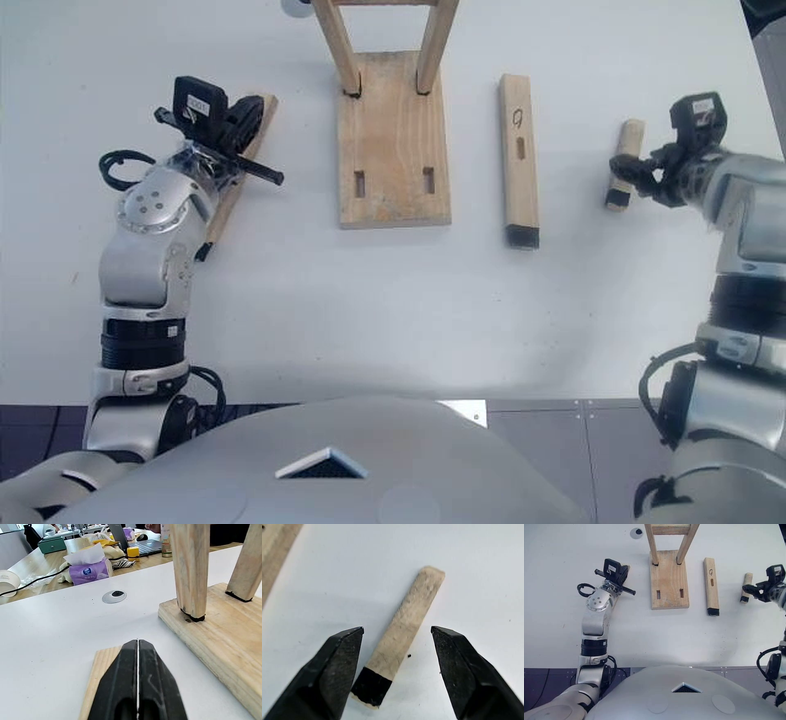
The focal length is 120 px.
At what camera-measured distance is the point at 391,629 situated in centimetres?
11.6

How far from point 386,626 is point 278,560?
0.143 metres

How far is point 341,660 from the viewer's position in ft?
0.219

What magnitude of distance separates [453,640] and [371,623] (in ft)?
0.269

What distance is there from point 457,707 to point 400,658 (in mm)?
55

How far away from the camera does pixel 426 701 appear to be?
0.107 metres

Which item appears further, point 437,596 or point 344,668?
point 437,596

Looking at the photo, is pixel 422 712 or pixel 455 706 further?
pixel 422 712

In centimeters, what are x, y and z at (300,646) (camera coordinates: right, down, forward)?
(-9.4, 2.0, 12.3)

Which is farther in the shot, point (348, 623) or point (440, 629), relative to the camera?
point (348, 623)

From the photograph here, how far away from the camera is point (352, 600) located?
130 millimetres

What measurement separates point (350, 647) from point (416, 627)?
0.066 meters

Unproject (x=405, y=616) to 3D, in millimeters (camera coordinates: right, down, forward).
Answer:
(10, -10, 121)

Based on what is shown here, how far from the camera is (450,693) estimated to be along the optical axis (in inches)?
2.78

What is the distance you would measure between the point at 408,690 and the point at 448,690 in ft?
0.151

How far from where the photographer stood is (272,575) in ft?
0.439

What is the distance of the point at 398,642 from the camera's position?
0.372 ft

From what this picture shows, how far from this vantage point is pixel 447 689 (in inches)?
2.94

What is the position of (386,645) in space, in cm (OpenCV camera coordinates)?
(-0.8, 1.7, 11.2)

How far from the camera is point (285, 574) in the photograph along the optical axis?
0.450ft
